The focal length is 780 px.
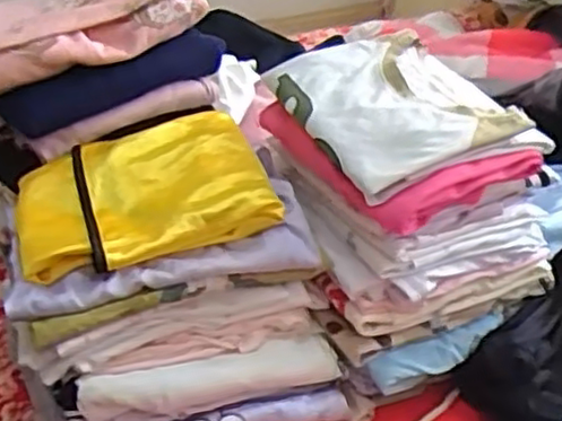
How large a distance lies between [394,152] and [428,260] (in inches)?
4.11

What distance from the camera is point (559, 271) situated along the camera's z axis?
2.841 ft

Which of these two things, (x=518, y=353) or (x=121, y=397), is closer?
(x=121, y=397)

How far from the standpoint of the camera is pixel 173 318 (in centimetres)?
67.4

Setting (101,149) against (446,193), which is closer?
(446,193)

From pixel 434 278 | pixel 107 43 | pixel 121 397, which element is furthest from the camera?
pixel 107 43

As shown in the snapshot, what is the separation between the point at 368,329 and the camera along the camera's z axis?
0.72 m

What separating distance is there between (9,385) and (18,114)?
27.4 centimetres

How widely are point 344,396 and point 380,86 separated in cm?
29.6

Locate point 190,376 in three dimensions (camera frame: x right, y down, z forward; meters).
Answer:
(-0.077, 0.142, 0.668)

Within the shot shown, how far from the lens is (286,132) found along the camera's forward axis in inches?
29.79

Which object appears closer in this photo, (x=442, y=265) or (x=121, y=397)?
(x=121, y=397)

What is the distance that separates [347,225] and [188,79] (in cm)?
28.2

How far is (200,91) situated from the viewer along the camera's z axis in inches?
35.50

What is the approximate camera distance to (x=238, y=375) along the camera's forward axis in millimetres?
688

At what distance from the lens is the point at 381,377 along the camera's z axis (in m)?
0.73

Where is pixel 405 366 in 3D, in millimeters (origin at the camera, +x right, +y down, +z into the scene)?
(115, 145, 734)

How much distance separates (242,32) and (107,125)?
618 millimetres

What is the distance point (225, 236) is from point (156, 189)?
8.0 centimetres

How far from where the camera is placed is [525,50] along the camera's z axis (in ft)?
4.38

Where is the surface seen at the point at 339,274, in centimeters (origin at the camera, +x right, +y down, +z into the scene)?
(5.4, 5.9, 71.5)

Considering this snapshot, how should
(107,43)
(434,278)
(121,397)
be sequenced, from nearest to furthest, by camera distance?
(121,397) < (434,278) < (107,43)

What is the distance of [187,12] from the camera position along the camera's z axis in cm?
85.1
